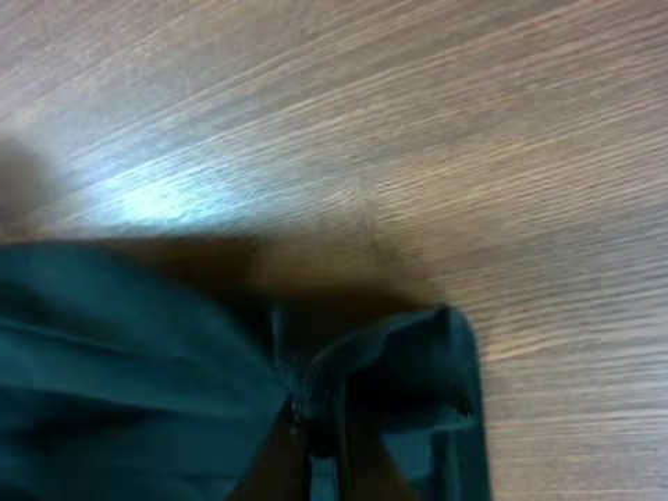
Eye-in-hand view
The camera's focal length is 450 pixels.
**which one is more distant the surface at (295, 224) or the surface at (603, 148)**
the surface at (295, 224)

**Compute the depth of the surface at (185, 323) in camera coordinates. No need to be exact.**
25 centimeters

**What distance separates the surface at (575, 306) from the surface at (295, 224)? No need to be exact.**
14 centimeters

